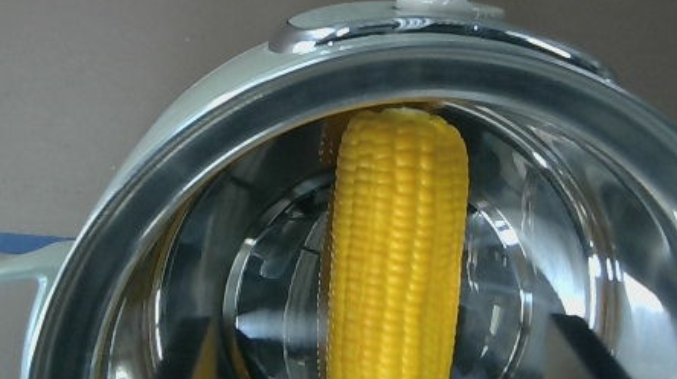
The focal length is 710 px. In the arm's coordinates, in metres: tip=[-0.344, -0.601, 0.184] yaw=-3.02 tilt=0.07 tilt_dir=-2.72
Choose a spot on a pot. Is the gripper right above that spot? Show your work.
Pot: at (603, 219)
Where the gripper would land: (338, 231)
Gap right in the picture: about 0.104 m
Gap up in the picture: about -0.003 m
Picture right, in the arm's axes = (cos(yaw), sin(yaw)) = (cos(-3.02), sin(-3.02)) = (-0.993, -0.121)
Picture up, in the arm's axes = (-sin(yaw), cos(yaw)) = (0.121, -0.993)
Move = gap right * picture right + gap up * picture up = 0.104 * (-0.993, -0.121) + (-0.003) * (0.121, -0.993) = (-0.104, -0.010) m
Goal = tip + move = (-0.344, -0.601) + (-0.104, -0.010) = (-0.448, -0.611) m
Distance to move = sqrt((-0.104)^2 + (-0.010)^2) = 0.104 m
Lined up (within 0.02 m)? 0.104 >= 0.02, so no
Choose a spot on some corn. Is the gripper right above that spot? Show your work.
Corn: at (403, 177)
Where the gripper would land: (338, 231)
Gap right in the picture: about 0.023 m
Gap up in the picture: about 0.020 m
Picture right, in the arm's axes = (cos(yaw), sin(yaw)) = (cos(-3.02), sin(-3.02)) = (-0.993, -0.121)
Picture up, in the arm's axes = (-sin(yaw), cos(yaw)) = (0.121, -0.993)
Move = gap right * picture right + gap up * picture up = 0.023 * (-0.993, -0.121) + 0.020 * (0.121, -0.993) = (-0.020, -0.023) m
Goal = tip + move = (-0.344, -0.601) + (-0.020, -0.023) = (-0.364, -0.624) m
Distance to move = sqrt((-0.020)^2 + (-0.023)^2) = 0.030 m
Lined up (within 0.02 m)? 0.030 >= 0.02, so no
